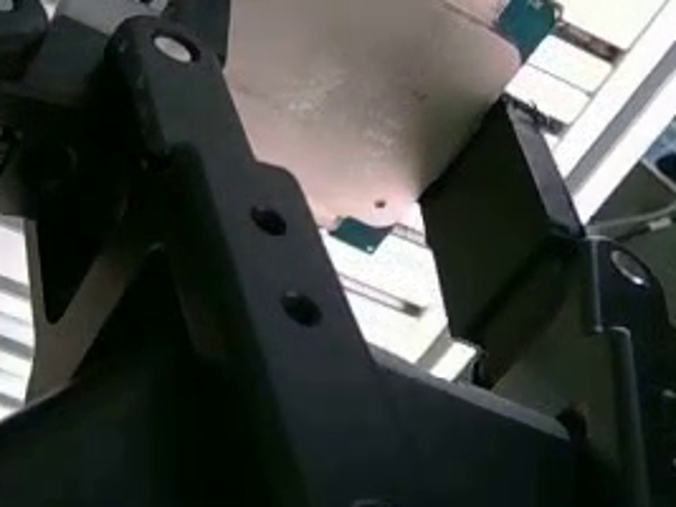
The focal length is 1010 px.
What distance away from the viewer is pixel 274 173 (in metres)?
0.094

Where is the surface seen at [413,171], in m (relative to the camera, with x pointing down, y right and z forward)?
(-0.013, 0.011, 0.154)

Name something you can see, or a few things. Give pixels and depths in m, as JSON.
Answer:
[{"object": "cpu", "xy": [368, 67], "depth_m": 0.142}]

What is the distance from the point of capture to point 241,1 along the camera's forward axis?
0.134 metres

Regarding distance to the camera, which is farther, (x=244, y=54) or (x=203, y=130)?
(x=244, y=54)

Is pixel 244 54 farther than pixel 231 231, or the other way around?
pixel 244 54

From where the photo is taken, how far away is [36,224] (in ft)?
0.354

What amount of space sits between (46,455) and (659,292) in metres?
0.077

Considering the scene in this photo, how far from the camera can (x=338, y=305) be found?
82 mm

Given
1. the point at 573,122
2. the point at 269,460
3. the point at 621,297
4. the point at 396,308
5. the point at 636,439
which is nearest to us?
the point at 269,460

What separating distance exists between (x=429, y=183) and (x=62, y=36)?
0.216 ft

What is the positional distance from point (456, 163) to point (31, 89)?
0.072 meters

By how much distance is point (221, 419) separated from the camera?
7.3 centimetres

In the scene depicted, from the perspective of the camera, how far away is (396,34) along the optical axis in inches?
5.44

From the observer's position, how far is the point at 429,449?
85 millimetres

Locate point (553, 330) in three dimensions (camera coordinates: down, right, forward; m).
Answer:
(0.008, 0.024, 0.118)

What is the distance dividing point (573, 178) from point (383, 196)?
307 millimetres

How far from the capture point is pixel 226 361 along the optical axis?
0.074 m
